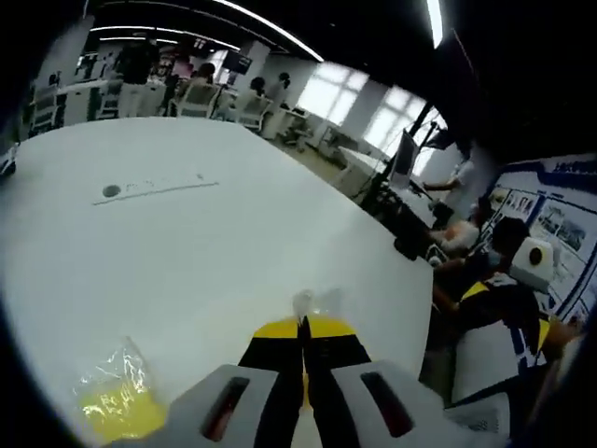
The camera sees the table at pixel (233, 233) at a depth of 1.1 feet.
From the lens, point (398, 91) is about 11.8 feet away.
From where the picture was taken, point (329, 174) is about 12.7 feet away.
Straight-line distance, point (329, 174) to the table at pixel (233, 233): 12.4 feet.
